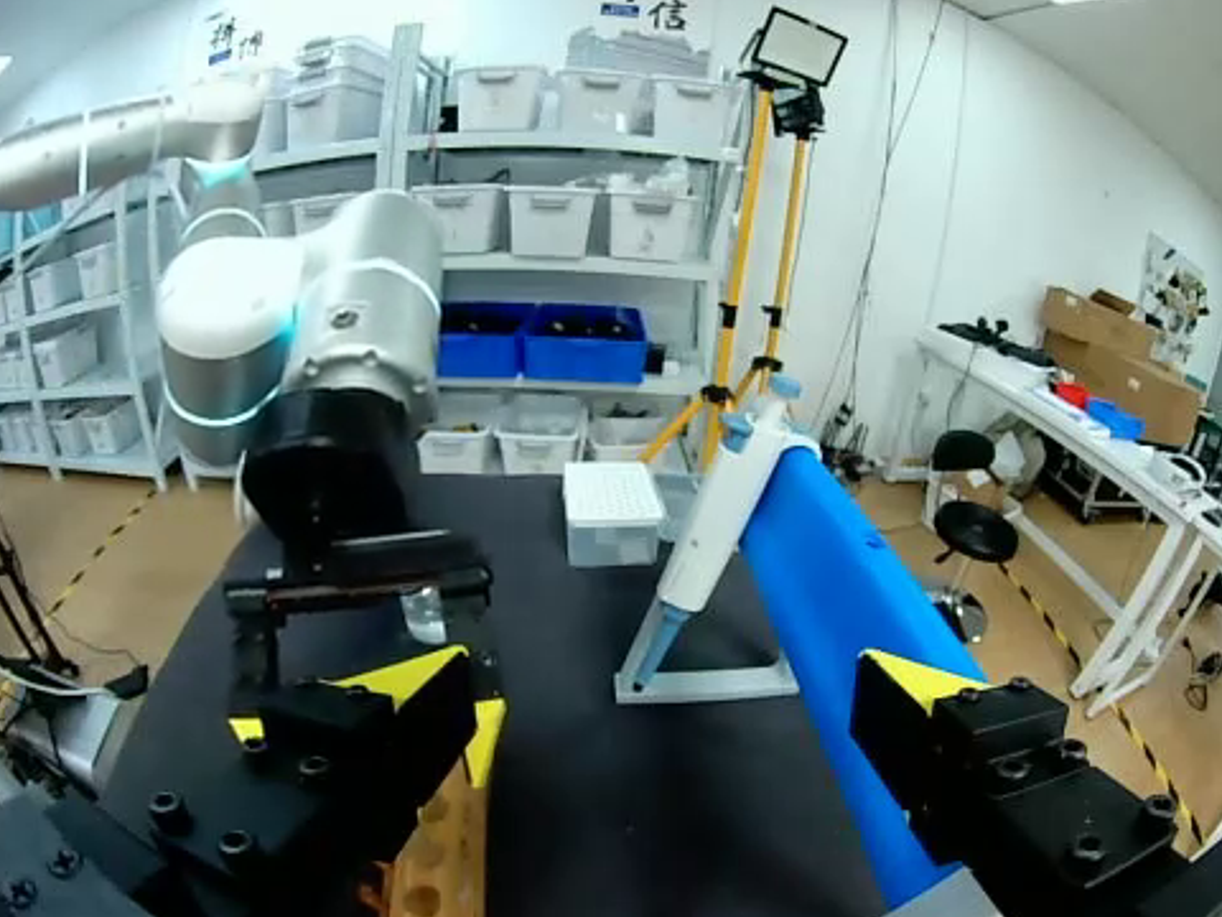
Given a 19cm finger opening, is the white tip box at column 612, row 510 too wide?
No
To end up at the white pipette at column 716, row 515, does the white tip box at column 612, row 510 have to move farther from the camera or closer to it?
closer
